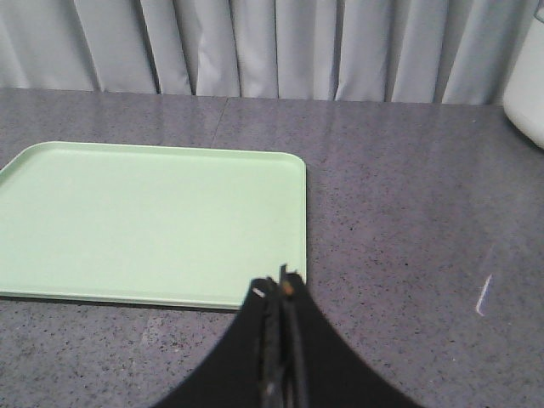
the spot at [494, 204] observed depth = 50 centimeters
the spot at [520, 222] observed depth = 47 centimeters
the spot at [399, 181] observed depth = 54 centimeters
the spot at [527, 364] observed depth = 33 centimeters
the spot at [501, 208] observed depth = 49 centimeters
